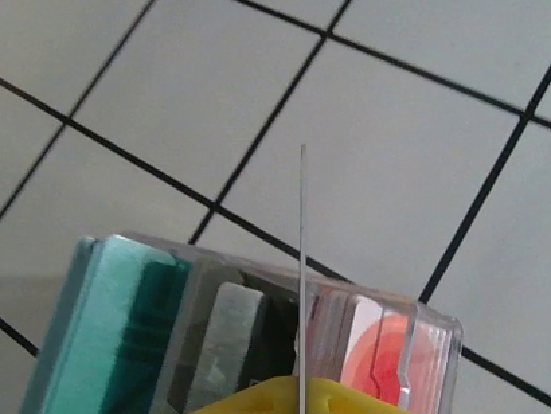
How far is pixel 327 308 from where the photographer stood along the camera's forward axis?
164 mm

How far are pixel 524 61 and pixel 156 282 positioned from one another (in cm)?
18.1

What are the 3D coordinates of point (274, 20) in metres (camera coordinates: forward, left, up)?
(0.268, 0.000, 0.094)

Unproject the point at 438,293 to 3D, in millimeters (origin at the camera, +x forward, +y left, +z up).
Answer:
(209, -65, -34)

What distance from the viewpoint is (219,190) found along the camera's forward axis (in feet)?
0.810

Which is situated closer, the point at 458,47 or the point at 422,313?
the point at 422,313

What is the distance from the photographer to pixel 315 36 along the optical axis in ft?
0.851

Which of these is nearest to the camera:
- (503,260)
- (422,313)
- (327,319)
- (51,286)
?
(327,319)

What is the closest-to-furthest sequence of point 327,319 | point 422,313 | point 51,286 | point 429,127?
point 327,319 < point 422,313 < point 429,127 < point 51,286

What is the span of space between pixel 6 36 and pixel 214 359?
9.76 inches

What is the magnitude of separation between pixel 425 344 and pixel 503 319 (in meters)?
0.041

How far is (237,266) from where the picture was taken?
173 mm

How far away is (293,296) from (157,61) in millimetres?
164

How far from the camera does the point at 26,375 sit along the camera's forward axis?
0.242 m

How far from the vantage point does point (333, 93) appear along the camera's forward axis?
0.813ft

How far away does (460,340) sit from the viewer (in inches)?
7.81

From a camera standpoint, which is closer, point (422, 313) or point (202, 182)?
point (422, 313)

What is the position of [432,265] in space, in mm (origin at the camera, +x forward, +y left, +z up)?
(213, -63, -24)

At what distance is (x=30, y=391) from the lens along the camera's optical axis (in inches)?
6.13

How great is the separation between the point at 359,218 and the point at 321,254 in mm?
22

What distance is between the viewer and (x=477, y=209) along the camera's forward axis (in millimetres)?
215

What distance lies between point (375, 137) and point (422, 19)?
6.3 cm

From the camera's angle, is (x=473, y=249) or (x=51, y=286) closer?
(x=473, y=249)
